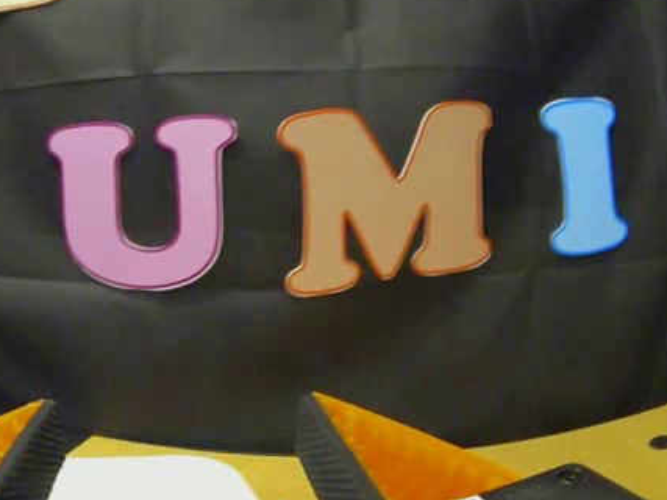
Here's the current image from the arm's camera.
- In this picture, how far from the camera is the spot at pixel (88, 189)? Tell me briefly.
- 67.8 centimetres, roughly.
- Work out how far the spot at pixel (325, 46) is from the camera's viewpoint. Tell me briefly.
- Looks like 70.5 centimetres.
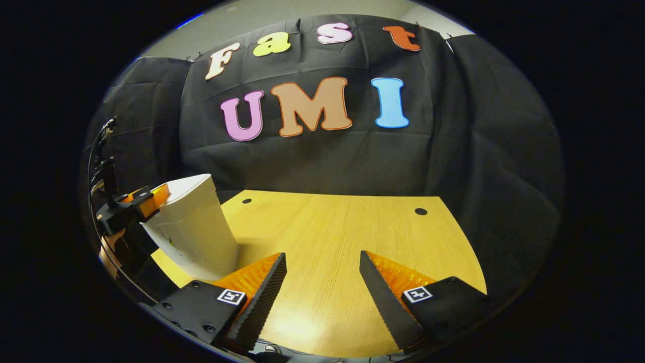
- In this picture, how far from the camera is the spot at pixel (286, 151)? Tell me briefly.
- 83.3 centimetres, roughly.
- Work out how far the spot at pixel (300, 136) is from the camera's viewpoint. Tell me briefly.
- Looks like 79.5 centimetres.
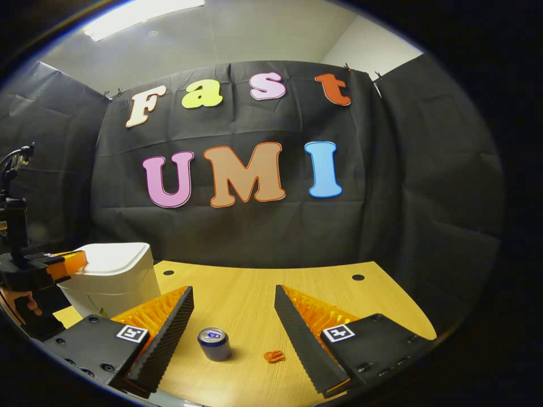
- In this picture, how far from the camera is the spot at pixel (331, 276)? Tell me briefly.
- 72.3 centimetres, roughly.
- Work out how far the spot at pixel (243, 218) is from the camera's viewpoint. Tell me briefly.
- Looks like 84.2 centimetres.
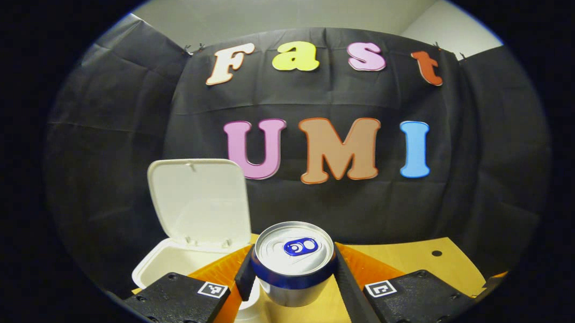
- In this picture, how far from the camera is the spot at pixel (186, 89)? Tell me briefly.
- 80.8 centimetres, roughly.
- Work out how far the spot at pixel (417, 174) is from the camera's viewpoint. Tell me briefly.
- Looks like 58.1 centimetres.
